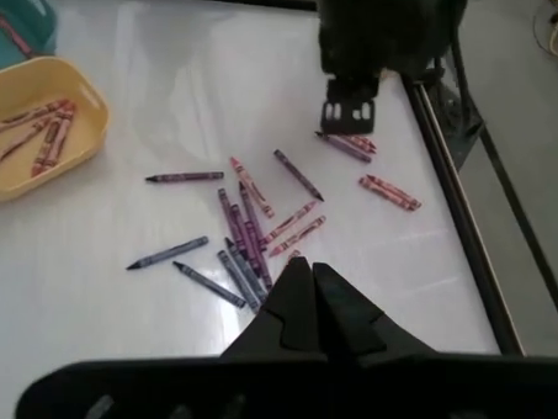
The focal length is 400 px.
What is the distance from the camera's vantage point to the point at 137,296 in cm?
41.7

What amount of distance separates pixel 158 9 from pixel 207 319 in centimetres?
45.7

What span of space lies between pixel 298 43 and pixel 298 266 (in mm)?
637

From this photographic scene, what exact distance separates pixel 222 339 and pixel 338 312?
1.244 ft

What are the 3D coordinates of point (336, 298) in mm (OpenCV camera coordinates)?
(12, 18, 80)

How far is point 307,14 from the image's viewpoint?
699mm

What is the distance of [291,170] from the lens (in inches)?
21.66

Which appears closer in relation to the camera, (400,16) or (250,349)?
(250,349)

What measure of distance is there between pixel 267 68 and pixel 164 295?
37.7 centimetres

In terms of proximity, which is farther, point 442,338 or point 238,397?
point 442,338

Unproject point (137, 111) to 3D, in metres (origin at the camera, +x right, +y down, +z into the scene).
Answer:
(-0.182, -0.125, 0.504)

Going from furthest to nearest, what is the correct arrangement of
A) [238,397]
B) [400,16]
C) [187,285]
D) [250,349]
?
[187,285] → [400,16] → [250,349] → [238,397]

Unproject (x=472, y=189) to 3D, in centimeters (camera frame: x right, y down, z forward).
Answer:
(89.0, -9.4, 183.6)

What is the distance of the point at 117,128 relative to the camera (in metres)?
0.486

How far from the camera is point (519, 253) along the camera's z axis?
1.759 meters

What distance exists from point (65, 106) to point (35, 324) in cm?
24.4

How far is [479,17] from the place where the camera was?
2523 millimetres

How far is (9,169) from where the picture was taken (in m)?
0.412

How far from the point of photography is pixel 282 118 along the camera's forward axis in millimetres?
587

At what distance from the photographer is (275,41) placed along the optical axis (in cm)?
64.0

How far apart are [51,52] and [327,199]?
1.226 feet

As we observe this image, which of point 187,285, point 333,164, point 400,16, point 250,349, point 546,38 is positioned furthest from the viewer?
point 546,38

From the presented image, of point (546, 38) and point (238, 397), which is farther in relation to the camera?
point (546, 38)
